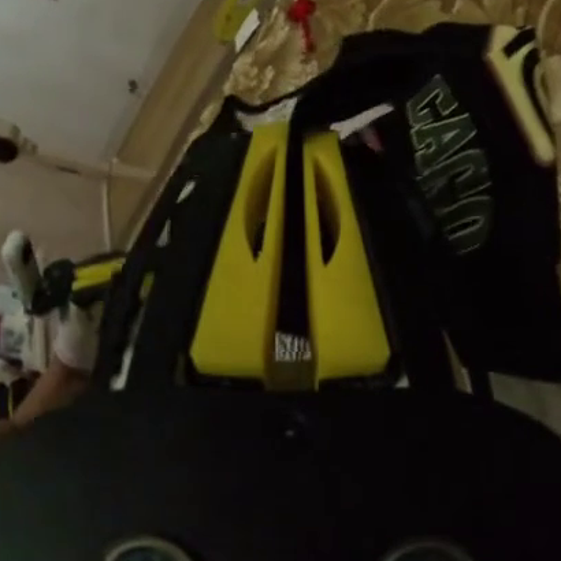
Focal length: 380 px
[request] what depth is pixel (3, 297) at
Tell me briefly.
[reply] Estimated at 1.81 m.
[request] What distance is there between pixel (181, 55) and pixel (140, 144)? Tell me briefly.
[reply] Approximately 0.66 m.
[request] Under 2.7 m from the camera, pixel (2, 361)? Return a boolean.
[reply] true
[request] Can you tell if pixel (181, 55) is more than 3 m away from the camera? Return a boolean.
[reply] false
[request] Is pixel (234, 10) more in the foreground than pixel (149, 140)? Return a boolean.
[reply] true
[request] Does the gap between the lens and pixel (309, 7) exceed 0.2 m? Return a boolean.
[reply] true
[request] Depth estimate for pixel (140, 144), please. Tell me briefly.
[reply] 2.34 m from the camera.
